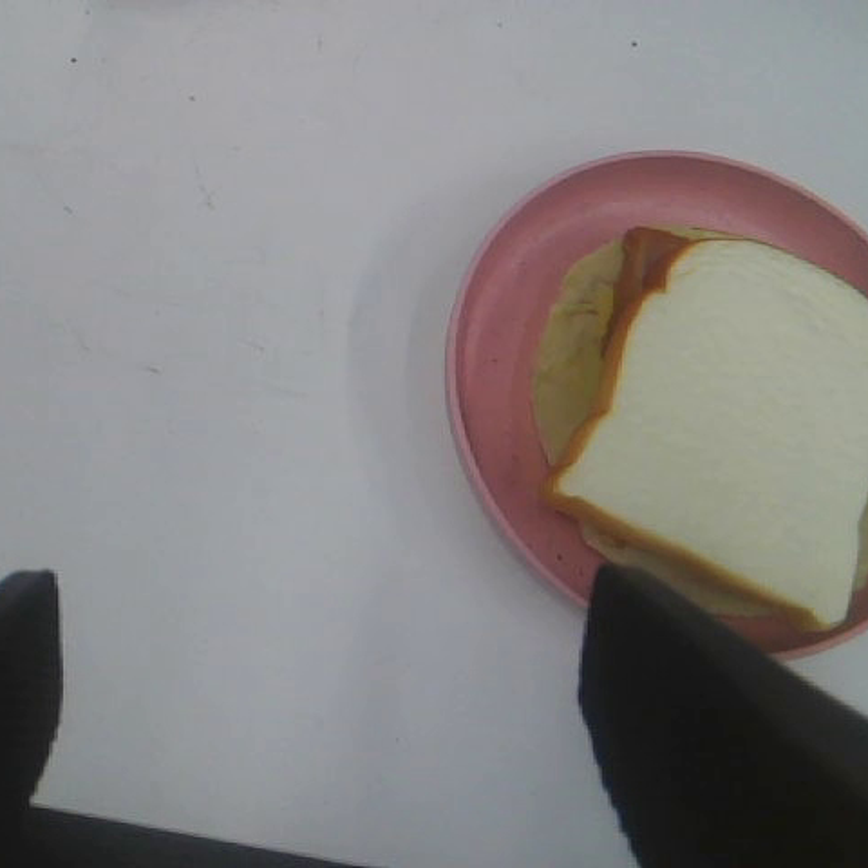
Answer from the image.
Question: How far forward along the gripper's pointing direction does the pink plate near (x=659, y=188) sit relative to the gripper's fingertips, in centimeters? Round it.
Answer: 30 cm

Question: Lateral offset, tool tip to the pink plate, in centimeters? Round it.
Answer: right: 15 cm

